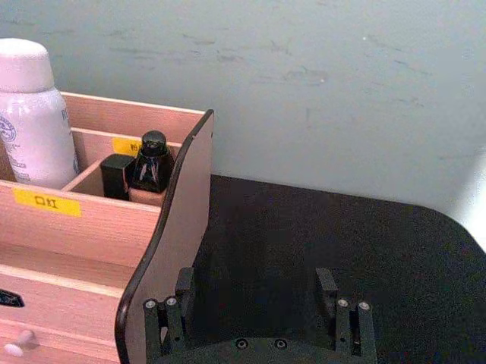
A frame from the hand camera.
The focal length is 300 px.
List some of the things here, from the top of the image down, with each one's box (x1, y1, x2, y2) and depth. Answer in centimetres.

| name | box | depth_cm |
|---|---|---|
| white spray bottle | [0, 39, 79, 189] | 20.5 |
| wooden desktop organizer | [0, 93, 213, 364] | 22.9 |
| black glass bottle | [131, 130, 174, 193] | 20.8 |

